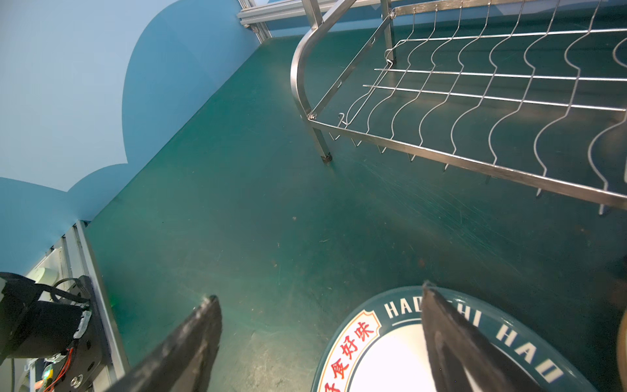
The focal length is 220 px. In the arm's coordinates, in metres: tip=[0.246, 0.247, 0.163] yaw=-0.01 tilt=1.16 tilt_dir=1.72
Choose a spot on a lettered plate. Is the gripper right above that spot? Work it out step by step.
Lettered plate: pixel (375, 357)
Spot straight below the gripper: (371, 343)
Offset right in the image: about 0.002 m
Offset up in the image: about -0.009 m
Image right, in the arm's axes = (cos(yaw), sin(yaw)) = (cos(-0.01), sin(-0.01)) = (1.000, -0.010)
Image up, in the arm's axes = (-sin(yaw), cos(yaw)) = (0.010, 1.000)
Move = offset right * image right + offset up * image up = 0.002 * (1.000, -0.010) + (-0.009) * (0.010, 1.000) = (0.002, -0.009) m
Goal = tip + move = (0.246, 0.247) + (0.002, -0.009) = (0.248, 0.238) m
Length of the move = sqrt(0.002^2 + (-0.009)^2) = 0.009 m
Lined up (within 0.02 m)? 0.009 < 0.02, so yes
